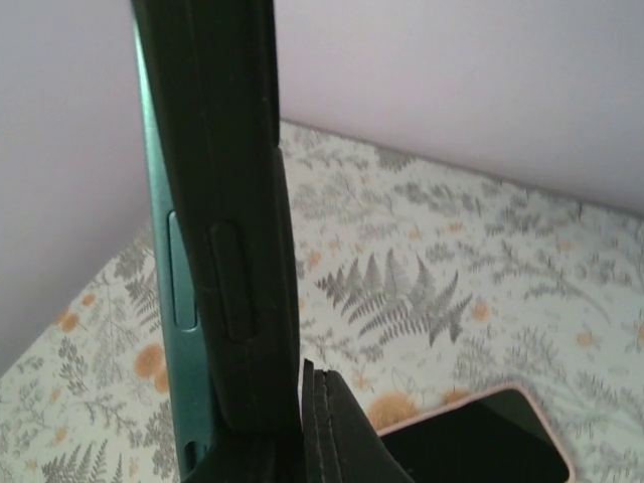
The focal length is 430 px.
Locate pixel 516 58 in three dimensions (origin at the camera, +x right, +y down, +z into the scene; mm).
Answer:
(150, -141, 346)

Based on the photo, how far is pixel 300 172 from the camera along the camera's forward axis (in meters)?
0.58

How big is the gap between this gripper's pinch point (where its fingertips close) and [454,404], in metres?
0.29

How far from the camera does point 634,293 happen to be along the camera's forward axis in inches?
13.99

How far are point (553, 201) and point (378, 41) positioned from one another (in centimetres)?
22.6

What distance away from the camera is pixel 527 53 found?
0.34m

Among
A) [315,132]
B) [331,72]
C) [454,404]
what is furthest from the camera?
[315,132]

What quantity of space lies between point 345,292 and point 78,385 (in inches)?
13.76

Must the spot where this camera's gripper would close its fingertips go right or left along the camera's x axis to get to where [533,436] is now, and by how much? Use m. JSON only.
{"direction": "right", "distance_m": 0.154}

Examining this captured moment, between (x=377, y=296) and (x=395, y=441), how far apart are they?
138 mm

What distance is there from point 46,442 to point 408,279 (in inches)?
17.72

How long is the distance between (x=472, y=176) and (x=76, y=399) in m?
0.52

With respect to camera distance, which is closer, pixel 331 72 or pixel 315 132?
pixel 331 72

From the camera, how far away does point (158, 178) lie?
0.06 metres

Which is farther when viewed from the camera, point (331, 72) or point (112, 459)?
point (331, 72)

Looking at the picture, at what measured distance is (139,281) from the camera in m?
0.57

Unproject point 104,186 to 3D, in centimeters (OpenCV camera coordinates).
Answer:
(-33.3, -8.4, 63.4)

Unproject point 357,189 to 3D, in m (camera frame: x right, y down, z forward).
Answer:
(0.042, -0.062, 0.526)

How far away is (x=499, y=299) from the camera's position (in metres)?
0.39

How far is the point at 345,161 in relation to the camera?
0.56m

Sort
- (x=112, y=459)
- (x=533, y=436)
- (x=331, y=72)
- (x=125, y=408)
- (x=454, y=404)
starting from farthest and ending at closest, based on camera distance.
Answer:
(x=331, y=72) > (x=125, y=408) > (x=112, y=459) > (x=454, y=404) > (x=533, y=436)

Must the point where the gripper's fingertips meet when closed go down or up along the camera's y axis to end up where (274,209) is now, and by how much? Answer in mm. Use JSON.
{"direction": "up", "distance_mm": 38}

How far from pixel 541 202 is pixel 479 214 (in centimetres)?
5.6

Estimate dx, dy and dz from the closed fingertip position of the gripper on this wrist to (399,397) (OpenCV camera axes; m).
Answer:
(0.071, 0.097, 0.274)

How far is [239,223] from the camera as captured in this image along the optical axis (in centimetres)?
5.0

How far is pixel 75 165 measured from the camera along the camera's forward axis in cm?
59.4

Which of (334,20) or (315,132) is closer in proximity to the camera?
(334,20)
